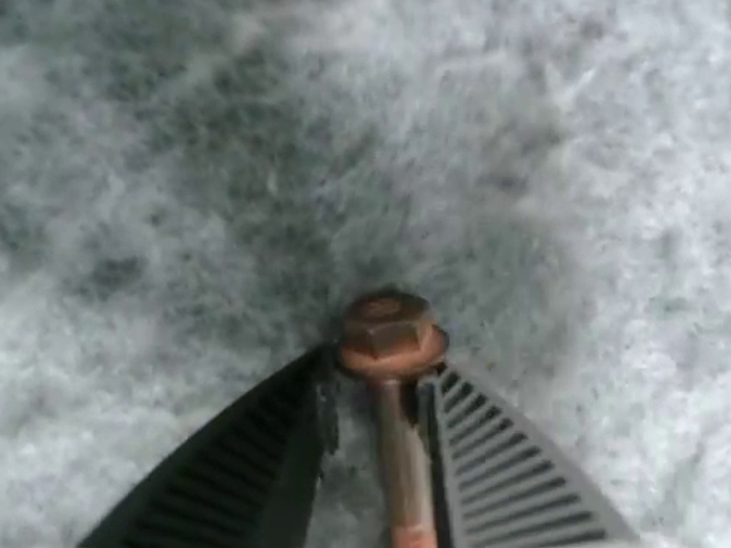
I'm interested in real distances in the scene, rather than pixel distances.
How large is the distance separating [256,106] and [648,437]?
105 millimetres

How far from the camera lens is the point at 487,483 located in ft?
0.300

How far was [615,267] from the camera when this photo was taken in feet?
0.426

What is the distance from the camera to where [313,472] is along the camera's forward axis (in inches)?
4.49

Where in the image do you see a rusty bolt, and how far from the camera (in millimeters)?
[395,364], 115 millimeters

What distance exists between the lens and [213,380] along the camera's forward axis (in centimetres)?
12.4

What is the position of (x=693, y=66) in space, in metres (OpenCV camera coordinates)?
(0.059, -0.037, 0.121)

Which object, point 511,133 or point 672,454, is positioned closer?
point 511,133

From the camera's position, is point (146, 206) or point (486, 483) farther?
point (146, 206)

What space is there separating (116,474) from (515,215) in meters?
0.088

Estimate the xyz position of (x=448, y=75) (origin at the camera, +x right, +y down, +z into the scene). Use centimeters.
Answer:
(1.4, -3.4, 11.4)

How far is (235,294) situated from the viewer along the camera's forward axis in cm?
12.0

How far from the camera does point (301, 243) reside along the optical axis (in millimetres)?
119

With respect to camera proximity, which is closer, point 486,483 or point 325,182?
point 486,483

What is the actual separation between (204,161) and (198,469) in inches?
1.94

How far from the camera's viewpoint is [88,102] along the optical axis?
0.107m

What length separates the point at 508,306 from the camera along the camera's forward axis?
129mm
